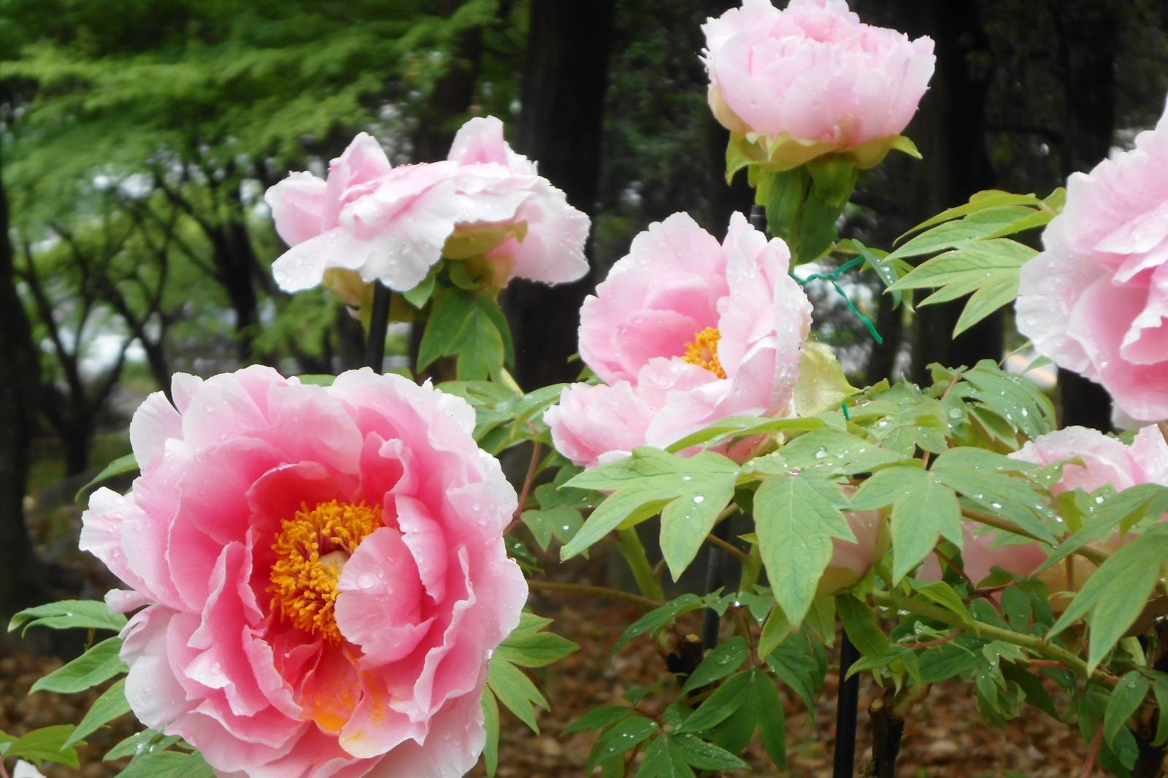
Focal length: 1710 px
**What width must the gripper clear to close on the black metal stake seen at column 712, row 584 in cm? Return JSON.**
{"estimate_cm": 0.9}

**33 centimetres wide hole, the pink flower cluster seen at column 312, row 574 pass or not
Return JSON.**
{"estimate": true}

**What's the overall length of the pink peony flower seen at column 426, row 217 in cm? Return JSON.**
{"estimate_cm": 16.9}

